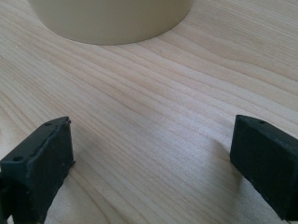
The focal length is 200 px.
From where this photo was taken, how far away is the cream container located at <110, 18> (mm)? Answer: Approximately 119 mm
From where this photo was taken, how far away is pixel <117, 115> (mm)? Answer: Approximately 112 mm
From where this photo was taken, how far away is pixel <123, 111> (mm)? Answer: Approximately 113 mm
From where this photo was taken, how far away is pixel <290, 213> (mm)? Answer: Approximately 66 mm
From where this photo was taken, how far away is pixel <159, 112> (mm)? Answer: Approximately 114 mm
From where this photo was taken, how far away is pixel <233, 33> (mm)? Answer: Approximately 149 mm
